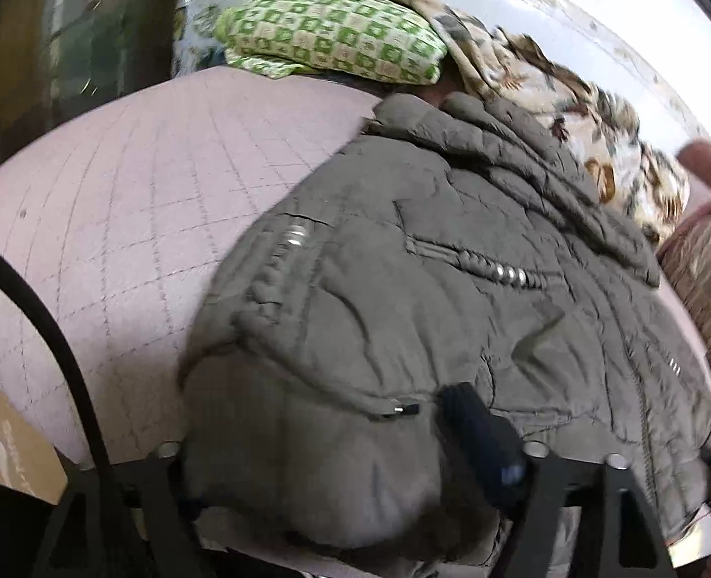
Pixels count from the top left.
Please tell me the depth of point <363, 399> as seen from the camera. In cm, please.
about 9.1cm
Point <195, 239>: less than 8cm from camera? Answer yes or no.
no
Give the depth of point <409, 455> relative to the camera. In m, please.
about 0.083m
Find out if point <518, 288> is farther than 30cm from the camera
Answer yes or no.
no
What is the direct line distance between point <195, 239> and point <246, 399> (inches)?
about 4.5in
